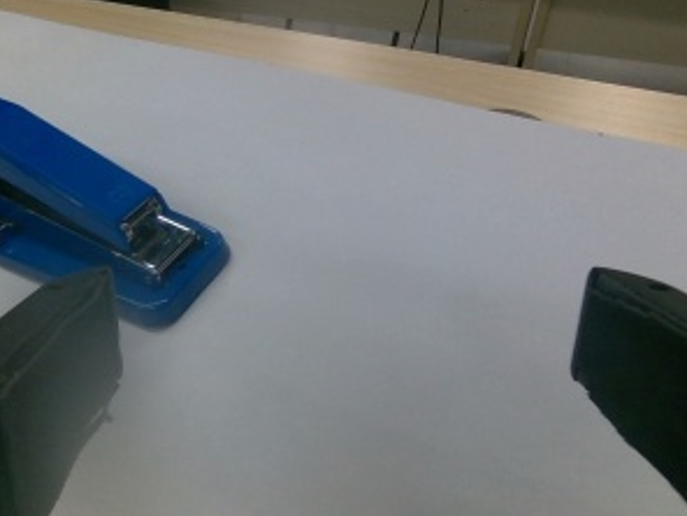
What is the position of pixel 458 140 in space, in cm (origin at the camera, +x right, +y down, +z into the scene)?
(5.8, -6.0, 26.6)

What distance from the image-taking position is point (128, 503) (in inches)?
5.49

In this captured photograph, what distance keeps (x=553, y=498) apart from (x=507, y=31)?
137.4cm

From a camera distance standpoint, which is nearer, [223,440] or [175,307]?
[223,440]

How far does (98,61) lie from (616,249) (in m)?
0.334

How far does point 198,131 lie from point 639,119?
0.262m

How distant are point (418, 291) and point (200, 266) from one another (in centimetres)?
8.4

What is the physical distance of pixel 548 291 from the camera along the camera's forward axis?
0.196 metres

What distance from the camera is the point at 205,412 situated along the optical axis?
0.159 metres

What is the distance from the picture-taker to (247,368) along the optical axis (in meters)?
0.171

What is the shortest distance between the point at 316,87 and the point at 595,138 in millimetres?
155

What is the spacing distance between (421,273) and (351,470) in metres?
0.083

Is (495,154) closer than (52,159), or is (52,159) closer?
(52,159)

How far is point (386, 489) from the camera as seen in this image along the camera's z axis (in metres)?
0.144

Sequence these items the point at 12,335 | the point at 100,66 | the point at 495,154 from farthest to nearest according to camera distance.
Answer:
1. the point at 100,66
2. the point at 495,154
3. the point at 12,335

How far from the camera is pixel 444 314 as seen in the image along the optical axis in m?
0.188

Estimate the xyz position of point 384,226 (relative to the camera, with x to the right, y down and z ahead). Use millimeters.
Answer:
(17, -14, 221)

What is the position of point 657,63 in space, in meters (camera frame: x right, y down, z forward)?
(0.728, -0.452, 1.233)

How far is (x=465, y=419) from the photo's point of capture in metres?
0.160

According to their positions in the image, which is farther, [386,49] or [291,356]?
[386,49]

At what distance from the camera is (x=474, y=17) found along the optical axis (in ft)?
4.297

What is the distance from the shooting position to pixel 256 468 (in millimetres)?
147

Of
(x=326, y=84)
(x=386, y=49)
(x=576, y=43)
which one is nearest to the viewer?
(x=326, y=84)
